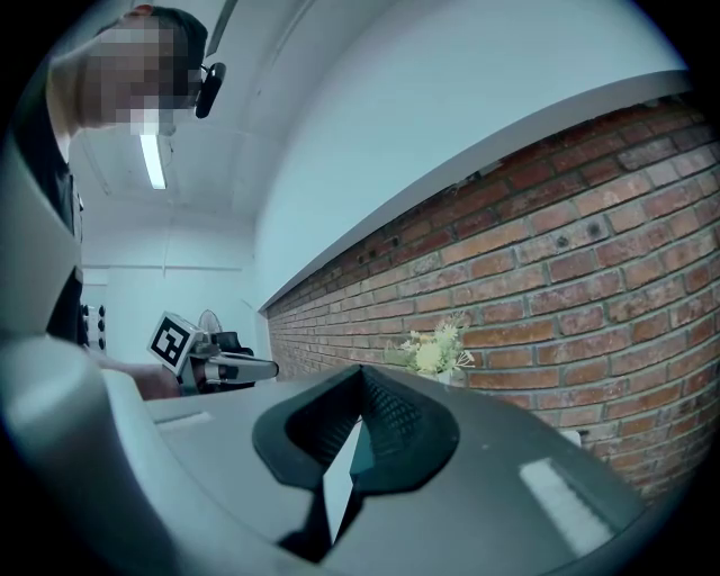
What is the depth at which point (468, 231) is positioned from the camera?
1.328 ft

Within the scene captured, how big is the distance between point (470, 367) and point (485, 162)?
52.8 cm

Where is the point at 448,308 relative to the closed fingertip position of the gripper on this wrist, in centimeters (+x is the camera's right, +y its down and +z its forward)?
(25.0, 1.2, 34.6)

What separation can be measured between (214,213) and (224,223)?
0.962 feet

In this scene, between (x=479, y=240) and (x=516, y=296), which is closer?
(x=516, y=296)

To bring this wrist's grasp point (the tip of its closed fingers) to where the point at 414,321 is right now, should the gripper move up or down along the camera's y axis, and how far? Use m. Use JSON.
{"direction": "down", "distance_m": 0.063}

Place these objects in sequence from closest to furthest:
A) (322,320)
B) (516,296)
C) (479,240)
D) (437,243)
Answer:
(516,296), (479,240), (437,243), (322,320)

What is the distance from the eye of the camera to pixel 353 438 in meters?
0.442

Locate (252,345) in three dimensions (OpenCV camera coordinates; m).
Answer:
(-1.706, 0.927, 2.275)

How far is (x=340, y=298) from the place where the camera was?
0.862m

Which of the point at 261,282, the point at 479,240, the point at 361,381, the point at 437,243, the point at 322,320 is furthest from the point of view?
the point at 261,282

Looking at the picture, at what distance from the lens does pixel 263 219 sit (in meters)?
2.019

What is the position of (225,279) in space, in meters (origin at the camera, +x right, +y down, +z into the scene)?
(-2.191, -0.102, 2.276)

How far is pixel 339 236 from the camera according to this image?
613mm

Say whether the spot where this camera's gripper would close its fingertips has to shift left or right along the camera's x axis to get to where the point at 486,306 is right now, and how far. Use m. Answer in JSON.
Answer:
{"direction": "right", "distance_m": 0.319}

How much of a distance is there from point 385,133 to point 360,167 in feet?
0.460

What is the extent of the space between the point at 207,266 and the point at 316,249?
2.651m

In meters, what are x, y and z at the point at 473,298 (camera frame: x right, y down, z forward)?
(0.289, 0.033, 0.401)

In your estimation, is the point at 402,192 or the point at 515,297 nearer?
the point at 515,297

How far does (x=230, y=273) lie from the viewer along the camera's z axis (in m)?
2.336

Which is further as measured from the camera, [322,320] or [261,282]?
[261,282]

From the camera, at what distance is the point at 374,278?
679 millimetres

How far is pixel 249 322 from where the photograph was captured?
7.693 feet

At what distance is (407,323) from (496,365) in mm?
294

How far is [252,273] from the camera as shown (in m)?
2.552

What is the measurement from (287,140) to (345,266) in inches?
71.17

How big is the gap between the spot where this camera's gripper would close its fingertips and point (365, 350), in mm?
655
